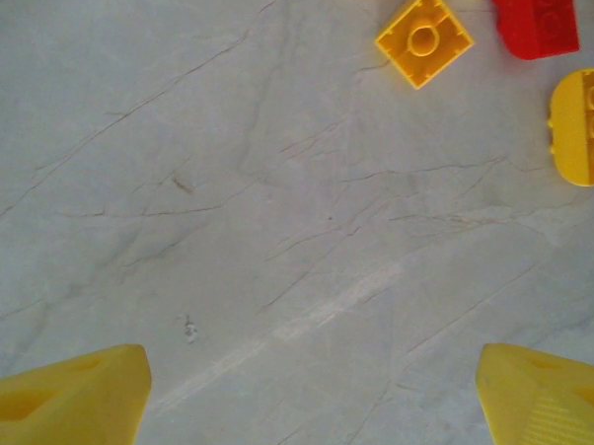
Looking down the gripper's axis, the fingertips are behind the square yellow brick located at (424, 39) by 12.8cm.
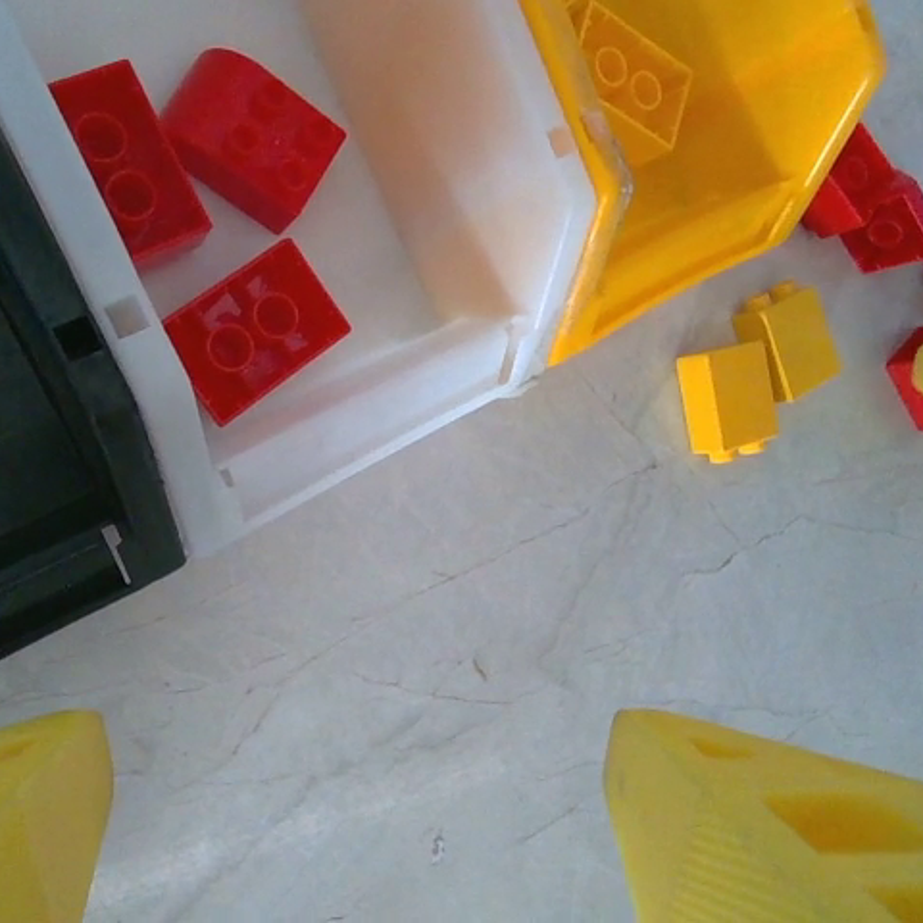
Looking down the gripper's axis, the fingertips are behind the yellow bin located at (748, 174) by 21.2cm.
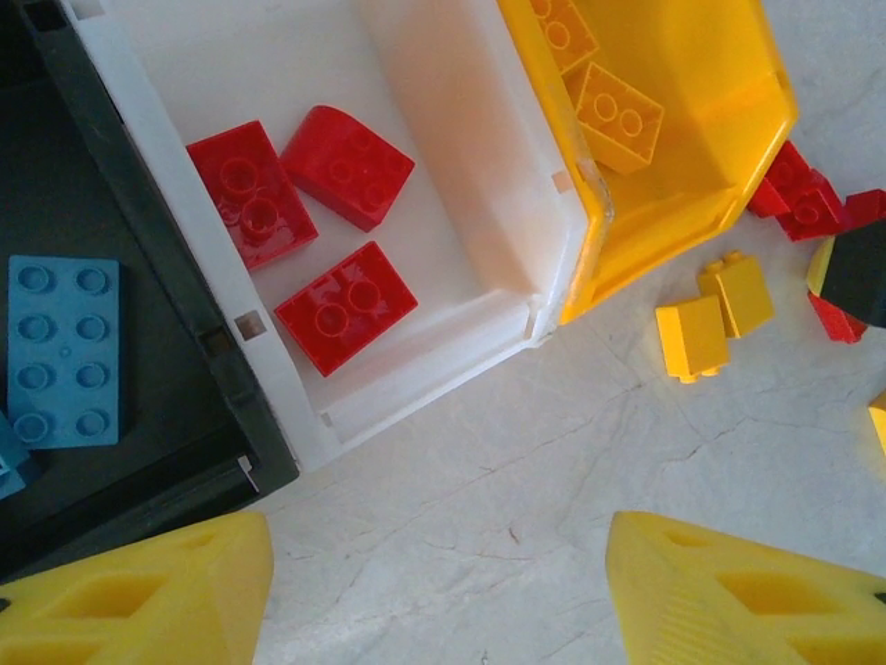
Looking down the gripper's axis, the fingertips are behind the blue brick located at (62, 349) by 9.1cm.
